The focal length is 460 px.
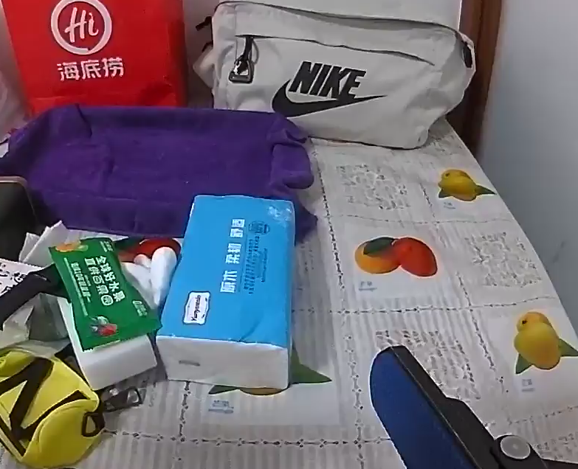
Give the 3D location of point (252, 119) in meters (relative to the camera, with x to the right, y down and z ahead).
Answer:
(-0.044, -0.145, 0.565)

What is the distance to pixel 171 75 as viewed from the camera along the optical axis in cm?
56.1

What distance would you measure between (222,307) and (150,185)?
0.242 m

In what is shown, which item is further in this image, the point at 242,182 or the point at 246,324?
the point at 242,182

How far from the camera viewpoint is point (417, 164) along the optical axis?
1.860ft

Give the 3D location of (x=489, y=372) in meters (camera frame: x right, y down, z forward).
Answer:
(0.170, 0.111, 0.336)

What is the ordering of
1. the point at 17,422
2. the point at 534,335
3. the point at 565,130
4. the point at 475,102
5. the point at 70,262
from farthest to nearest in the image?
the point at 475,102
the point at 565,130
the point at 534,335
the point at 70,262
the point at 17,422

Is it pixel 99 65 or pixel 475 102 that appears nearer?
pixel 99 65

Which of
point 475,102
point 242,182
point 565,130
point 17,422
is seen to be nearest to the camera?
point 17,422

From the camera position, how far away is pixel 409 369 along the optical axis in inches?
3.72

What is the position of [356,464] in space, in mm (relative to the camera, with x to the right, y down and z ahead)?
(52, 151, 274)

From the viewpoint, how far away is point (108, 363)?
26.8cm

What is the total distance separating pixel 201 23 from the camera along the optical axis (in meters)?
0.631

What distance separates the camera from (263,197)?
0.434 metres

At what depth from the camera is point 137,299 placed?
30.1 cm

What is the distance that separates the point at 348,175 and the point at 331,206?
66mm

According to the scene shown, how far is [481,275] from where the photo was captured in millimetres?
421

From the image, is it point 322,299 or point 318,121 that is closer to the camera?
point 322,299

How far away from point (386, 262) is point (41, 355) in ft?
1.011

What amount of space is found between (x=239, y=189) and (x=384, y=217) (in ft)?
0.522

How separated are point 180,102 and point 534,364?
1.746 feet

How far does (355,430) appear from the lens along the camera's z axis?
0.295 metres

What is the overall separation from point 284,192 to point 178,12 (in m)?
0.322
